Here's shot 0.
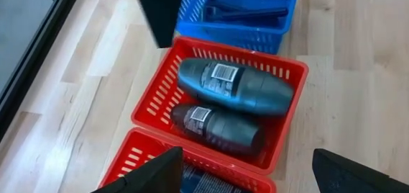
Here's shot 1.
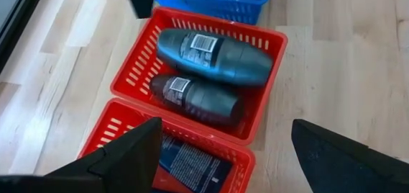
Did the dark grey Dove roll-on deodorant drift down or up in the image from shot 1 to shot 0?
Down.
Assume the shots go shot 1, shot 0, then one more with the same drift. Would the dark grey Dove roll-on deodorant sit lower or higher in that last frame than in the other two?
Lower.
